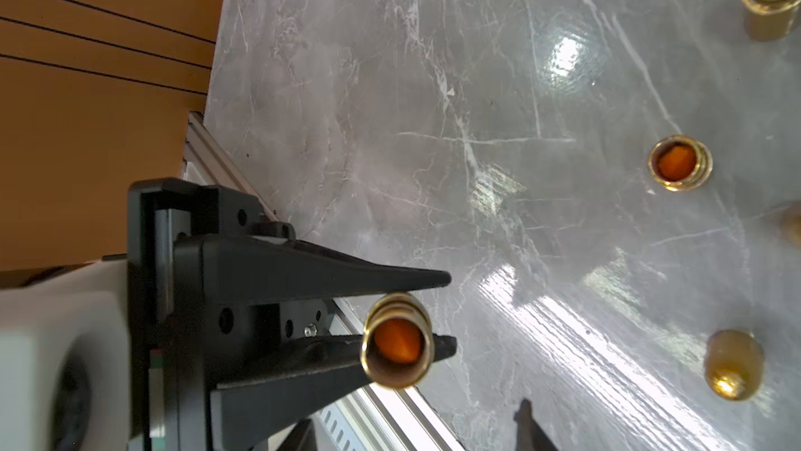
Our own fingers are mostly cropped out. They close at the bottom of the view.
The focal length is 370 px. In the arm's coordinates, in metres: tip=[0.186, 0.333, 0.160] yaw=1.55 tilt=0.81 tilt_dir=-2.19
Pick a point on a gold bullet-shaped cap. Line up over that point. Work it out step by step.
Gold bullet-shaped cap: pixel (734, 359)
Where the gripper would land: (594, 315)
Error right in the image ≈ 0.059 m
Error up in the image ≈ 0.000 m
Image right, in the arm's axes = (cos(yaw), sin(yaw)) = (cos(1.55), sin(1.55)) = (0.021, 1.000)
Image up, in the arm's axes = (-sin(yaw), cos(yaw)) = (-1.000, 0.021)
Move = error right * image right + error up * image up = 0.059 * (0.021, 1.000) + 0.000 * (-1.000, 0.021) = (0.001, 0.059) m
Goal = tip + move = (0.186, 0.333) + (0.001, 0.059) = (0.187, 0.392) m
Distance to move = sqrt(0.001^2 + 0.059^2) = 0.059 m
Lined up before the move (within 0.02 m)? 0.059 >= 0.02, so no
